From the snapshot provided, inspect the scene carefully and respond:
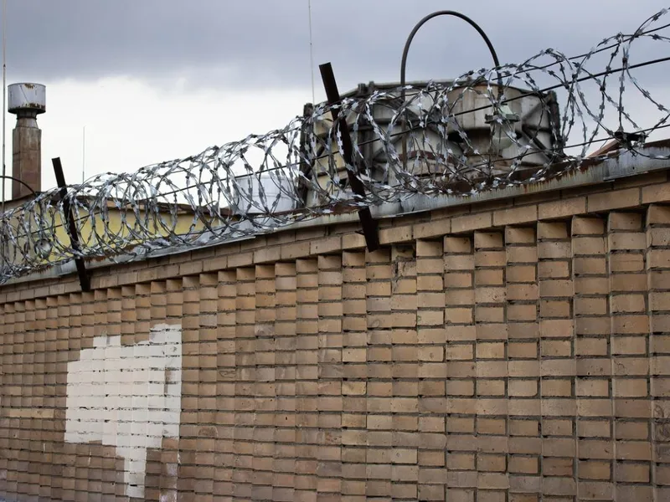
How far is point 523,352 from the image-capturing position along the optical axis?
18.0 feet

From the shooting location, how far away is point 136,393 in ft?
28.0

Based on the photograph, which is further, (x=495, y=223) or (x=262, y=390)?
(x=262, y=390)

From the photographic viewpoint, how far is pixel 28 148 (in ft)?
55.8

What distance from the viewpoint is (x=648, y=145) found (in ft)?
15.7

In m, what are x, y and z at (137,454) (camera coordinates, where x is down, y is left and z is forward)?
(1.56, 1.51, 8.42)

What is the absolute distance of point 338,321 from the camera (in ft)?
21.8

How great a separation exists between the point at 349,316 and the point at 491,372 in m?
1.18

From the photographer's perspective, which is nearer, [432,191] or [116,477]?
[432,191]

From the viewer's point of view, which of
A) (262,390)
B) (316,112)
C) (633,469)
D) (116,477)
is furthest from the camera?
(116,477)

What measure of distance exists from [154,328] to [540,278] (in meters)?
3.88

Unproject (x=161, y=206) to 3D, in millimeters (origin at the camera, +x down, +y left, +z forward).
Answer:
(-321, 1246, 7902)

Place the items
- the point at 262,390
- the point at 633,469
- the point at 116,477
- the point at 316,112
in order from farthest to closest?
1. the point at 116,477
2. the point at 262,390
3. the point at 316,112
4. the point at 633,469

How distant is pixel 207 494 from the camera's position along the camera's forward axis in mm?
7602

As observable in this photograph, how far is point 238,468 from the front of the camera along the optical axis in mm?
7336

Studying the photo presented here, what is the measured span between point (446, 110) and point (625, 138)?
37.9 inches

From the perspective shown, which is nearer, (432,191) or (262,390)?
(432,191)

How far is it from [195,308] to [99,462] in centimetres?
186

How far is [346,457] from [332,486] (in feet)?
0.75

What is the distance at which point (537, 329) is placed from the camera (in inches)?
214

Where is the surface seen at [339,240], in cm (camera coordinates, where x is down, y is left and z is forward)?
(-6, -3, 665)

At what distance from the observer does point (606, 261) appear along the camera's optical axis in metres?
5.12

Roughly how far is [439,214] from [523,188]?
700 mm
